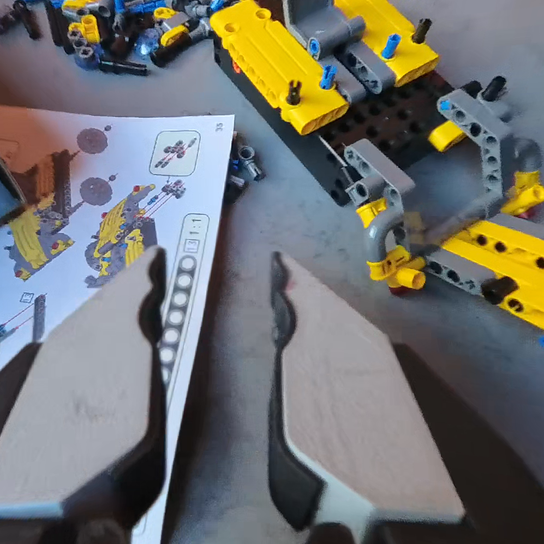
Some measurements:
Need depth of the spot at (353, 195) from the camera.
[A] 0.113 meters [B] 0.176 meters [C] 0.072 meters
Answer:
B
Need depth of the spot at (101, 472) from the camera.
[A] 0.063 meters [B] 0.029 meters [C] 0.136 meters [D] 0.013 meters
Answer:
A
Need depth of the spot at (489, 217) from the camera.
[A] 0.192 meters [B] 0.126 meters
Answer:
A
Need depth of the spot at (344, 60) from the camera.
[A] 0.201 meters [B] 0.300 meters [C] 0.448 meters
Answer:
A
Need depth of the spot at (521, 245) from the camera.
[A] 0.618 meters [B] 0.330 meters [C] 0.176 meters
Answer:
C
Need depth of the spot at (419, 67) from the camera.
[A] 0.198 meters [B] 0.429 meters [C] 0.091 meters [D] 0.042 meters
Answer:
A
